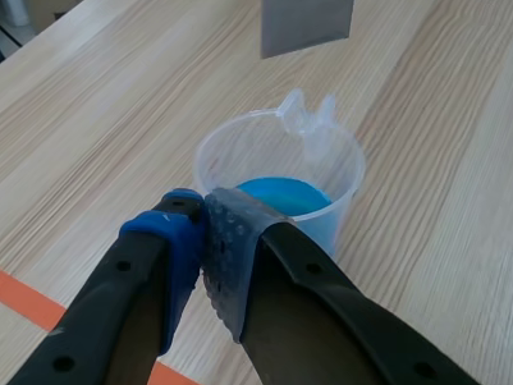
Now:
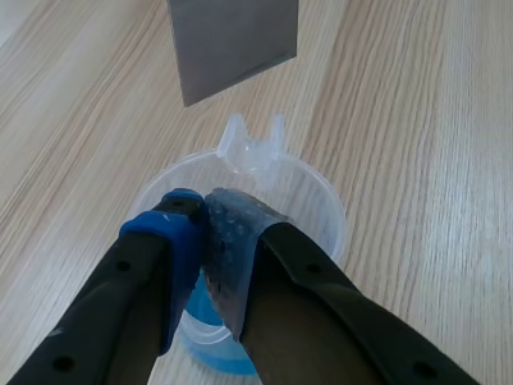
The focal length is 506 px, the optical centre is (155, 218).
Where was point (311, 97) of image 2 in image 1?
[368, 99]
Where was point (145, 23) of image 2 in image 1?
[236, 20]
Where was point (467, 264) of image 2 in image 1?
[470, 246]
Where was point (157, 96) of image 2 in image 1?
[236, 80]
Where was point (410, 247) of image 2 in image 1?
[424, 226]
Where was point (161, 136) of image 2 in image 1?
[233, 111]
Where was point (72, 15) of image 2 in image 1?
[174, 5]
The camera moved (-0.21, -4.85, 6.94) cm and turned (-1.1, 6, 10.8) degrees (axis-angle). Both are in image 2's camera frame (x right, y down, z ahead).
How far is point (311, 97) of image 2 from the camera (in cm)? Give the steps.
Same point in image 1: (368, 99)
Lens distortion: small
Corrected for the turn = (368, 99) rotated by (1.1, -6, -10.8) degrees = (284, 61)
Disparity in y = 61 - 97 = -36 px
Pixels from centre = 61 - 218 = -157 px
Depth = (focal length × move down - pixels from centre × move ahead) / disparity = (506 × (-4.85) - (-157) × 6.94) / (-36) = (-2454.1 - (-1089.58)) / (-36) = -1364.52 / (-36) = 37.9 cm
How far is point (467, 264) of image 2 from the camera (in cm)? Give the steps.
Same point in image 1: (470, 246)
Lens distortion: small
Corrected for the turn = (470, 246) rotated by (1.1, -6, -10.8) degrees = (400, 184)
Disparity in y = 184 - 264 = -80 px
Pixels from centre = 184 - 218 = -34 px
Depth = (focal length × move down - pixels from centre × move ahead) / disparity = (506 × (-4.85) - (-34) × 6.94) / (-80) = (-2454.1 - (-235.96)) / (-80) = -2218.14 / (-80) = 27.7 cm
